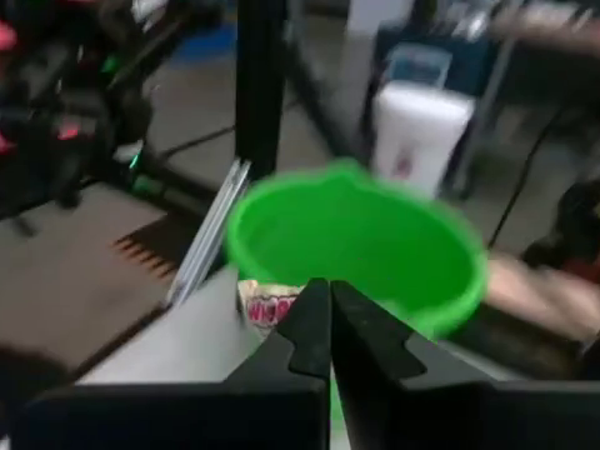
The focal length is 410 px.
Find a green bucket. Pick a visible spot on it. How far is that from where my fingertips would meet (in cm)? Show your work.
Where the fingertips would meet: at (326, 296), depth ≈ 10.9 cm
Green bucket: at (328, 225), depth ≈ 32.0 cm
Ahead = object depth - fingertip depth = 32.0 - 10.9 = 21.1 cm
Right of the fingertips ≈ 2.1 cm
Down from the fingertips ≈ -2.0 cm
Total distance = √(ahead² + right² + down²) = √(21.1² + 2.1² + (-2.0)²) = 21.3 cm
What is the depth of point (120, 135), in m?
0.521
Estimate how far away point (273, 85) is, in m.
0.350
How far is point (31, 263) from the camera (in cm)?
162.8
